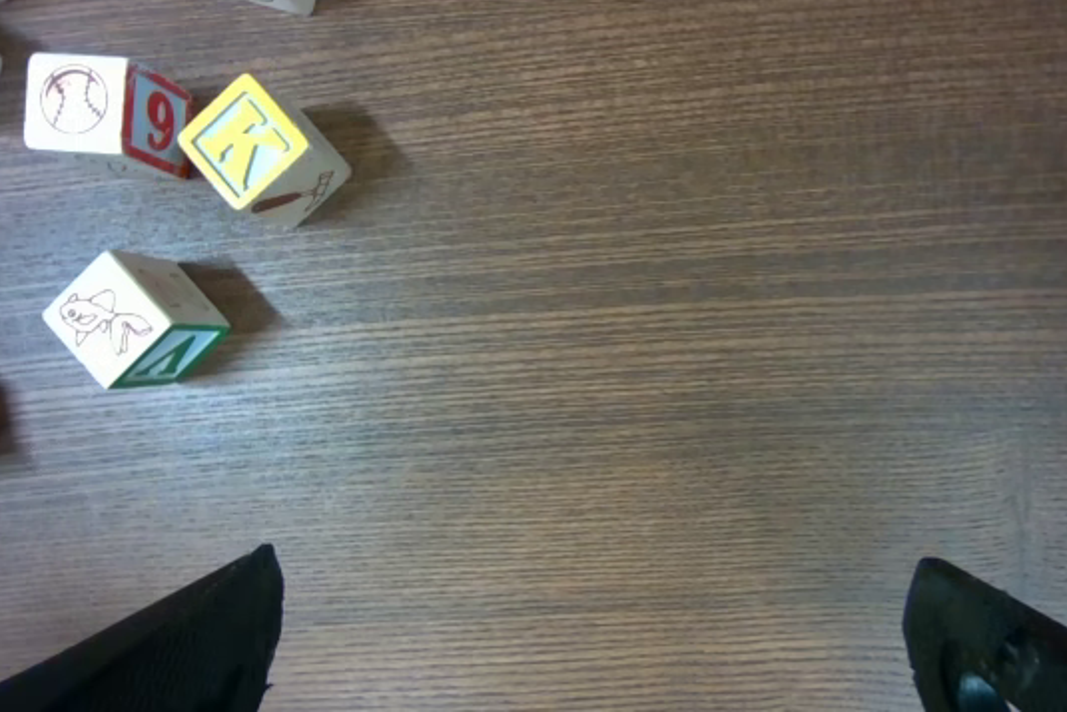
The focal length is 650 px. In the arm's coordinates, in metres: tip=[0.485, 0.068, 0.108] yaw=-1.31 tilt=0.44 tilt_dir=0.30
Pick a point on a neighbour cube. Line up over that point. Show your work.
Neighbour cube: at (106, 110)
Where the gripper would land: (602, 462)
Offset right in the image ~ -0.146 m
Offset up in the image ~ 0.107 m
Image right, in the arm's axes = (cos(yaw), sin(yaw)) = (cos(-1.31), sin(-1.31)) = (0.258, -0.966)
Image up, in the arm's axes = (-sin(yaw), cos(yaw)) = (0.966, 0.258)
Move = offset right * image right + offset up * image up = -0.146 * (0.258, -0.966) + 0.107 * (0.966, 0.258) = (0.066, 0.169) m
Goal = tip + move = (0.485, 0.068) + (0.066, 0.169) = (0.551, 0.237) m
Distance to move = sqrt(0.066**2 + 0.169**2) = 0.181 m
Lined up before moving (within 0.02 m)? 0.181 >= 0.02, so no
